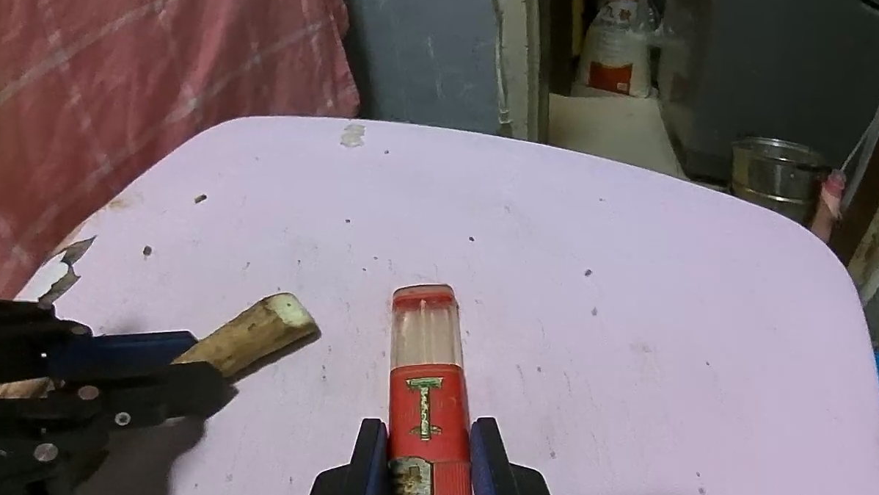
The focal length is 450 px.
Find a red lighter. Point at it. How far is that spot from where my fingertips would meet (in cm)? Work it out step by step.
Where the fingertips would meet: at (425, 437), depth ≈ 12.9 cm
Red lighter: at (428, 393), depth ≈ 13.0 cm
Ahead = object depth − fingertip depth = 13.0 − 12.9 = 0.1 cm
Right of the fingertips ≈ 0.1 cm
Down from the fingertips ≈ -1.3 cm
Distance = √(ahead² + right² + down²) = √(0.1² + 0.1² + (-1.3)²) = 1.3 cm
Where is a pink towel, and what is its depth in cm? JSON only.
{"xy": [118, 18], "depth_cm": 24.2}
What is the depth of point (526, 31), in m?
0.536
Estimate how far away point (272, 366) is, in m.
0.154
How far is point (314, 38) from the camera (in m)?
0.471
